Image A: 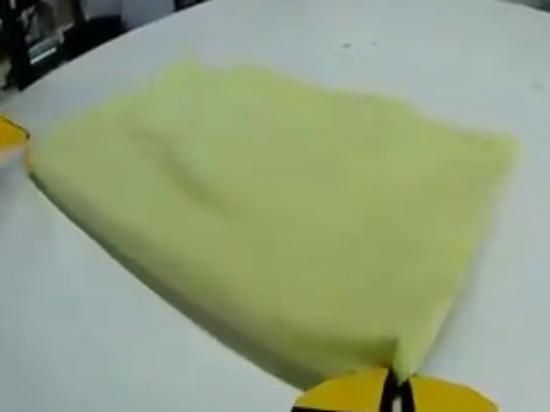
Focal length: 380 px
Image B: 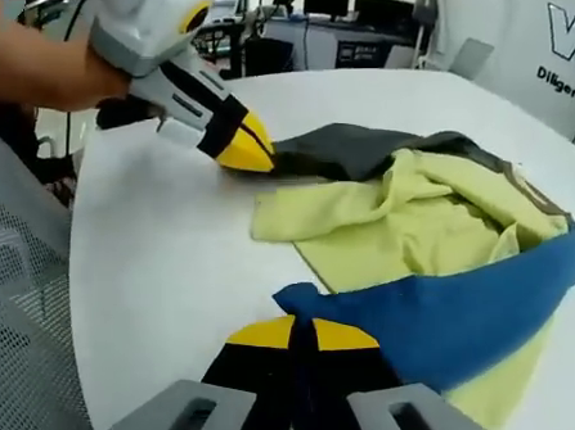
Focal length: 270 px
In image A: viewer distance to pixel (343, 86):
0.33 m.
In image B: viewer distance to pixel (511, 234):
0.18 m.
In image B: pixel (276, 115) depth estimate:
0.38 m.
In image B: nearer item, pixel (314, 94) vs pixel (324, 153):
Pixel (324, 153).
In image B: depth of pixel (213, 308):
0.16 m.
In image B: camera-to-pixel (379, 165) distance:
0.26 m.
